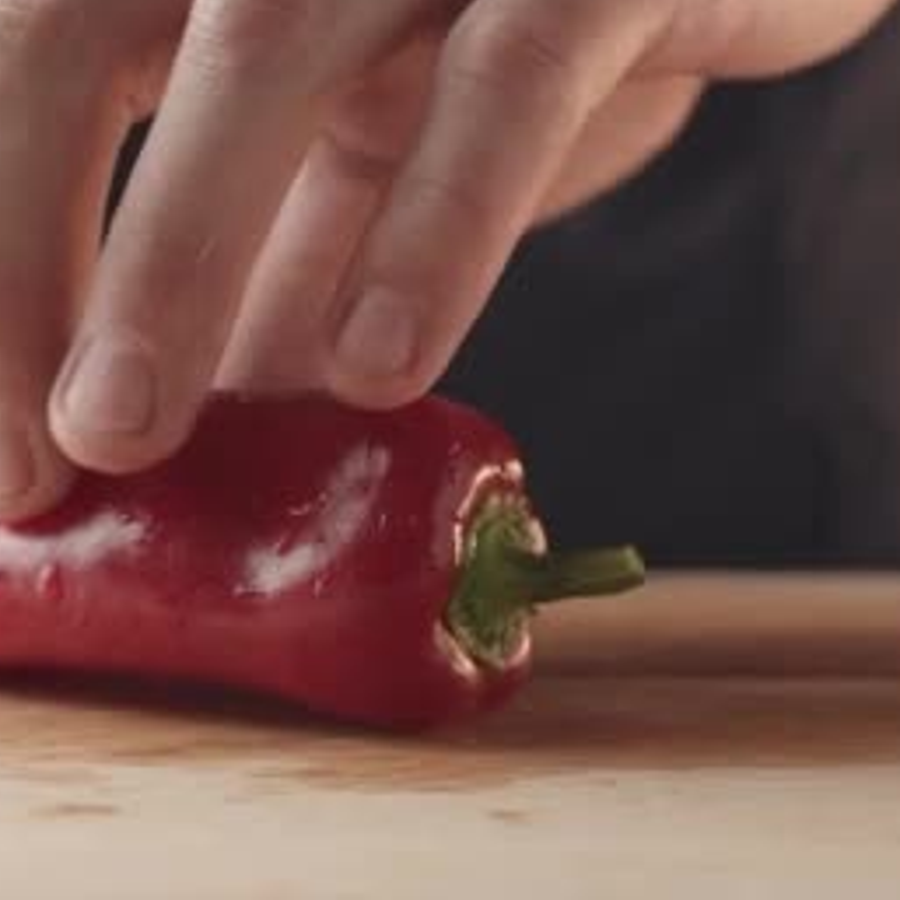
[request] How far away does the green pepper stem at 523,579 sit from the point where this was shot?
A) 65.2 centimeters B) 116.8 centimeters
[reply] A
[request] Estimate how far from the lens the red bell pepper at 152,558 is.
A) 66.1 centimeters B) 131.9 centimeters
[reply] A
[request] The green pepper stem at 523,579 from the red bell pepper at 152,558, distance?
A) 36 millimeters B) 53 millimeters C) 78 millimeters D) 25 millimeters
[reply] B
